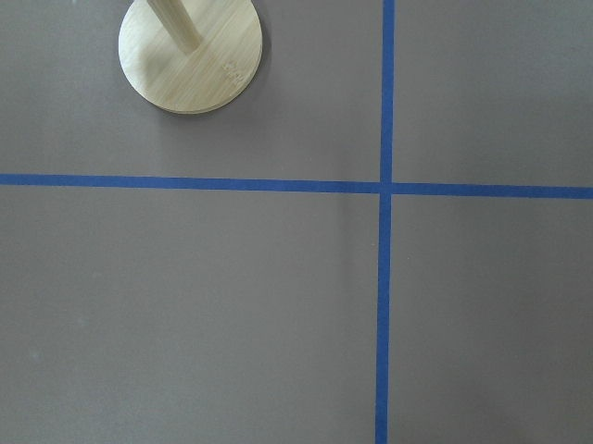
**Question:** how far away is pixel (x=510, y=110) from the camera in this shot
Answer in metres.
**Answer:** I'd estimate 0.369 m.

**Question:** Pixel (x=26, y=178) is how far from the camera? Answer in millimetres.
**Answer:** I'd estimate 390 mm.

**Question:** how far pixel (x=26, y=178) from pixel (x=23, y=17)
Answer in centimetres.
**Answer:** About 15.3 cm.

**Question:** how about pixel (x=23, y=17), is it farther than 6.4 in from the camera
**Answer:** Yes

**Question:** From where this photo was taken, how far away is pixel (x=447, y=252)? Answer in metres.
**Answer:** I'd estimate 0.364 m.

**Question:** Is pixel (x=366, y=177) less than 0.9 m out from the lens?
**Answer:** Yes

